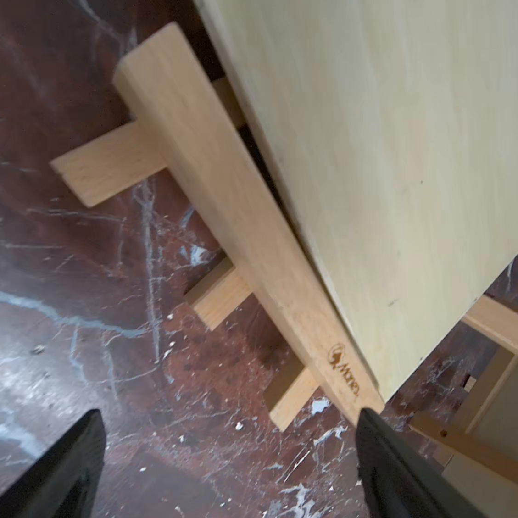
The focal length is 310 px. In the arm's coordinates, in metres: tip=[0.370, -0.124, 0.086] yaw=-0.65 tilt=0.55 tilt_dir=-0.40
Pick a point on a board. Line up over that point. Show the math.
Board: at (431, 97)
Going straight down, the gripper lands at: (155, 312)
Gap right in the picture ~ 0.115 m
Gap up in the picture ~ 0.092 m
Picture right, in the arm's axes = (cos(yaw), sin(yaw)) = (cos(-0.65), sin(-0.65)) = (0.796, -0.605)
Picture up, in the arm's axes = (-sin(yaw), cos(yaw)) = (0.605, 0.796)
Move = gap right * picture right + gap up * picture up = 0.115 * (0.796, -0.605) + 0.092 * (0.605, 0.796) = (0.147, 0.004) m
Target = tip + move = (0.370, -0.124) + (0.147, 0.004) = (0.517, -0.120) m
Length of the move = sqrt(0.147**2 + 0.004**2) = 0.147 m
Lined up already (within 0.02 m)? 0.147 >= 0.02, so no
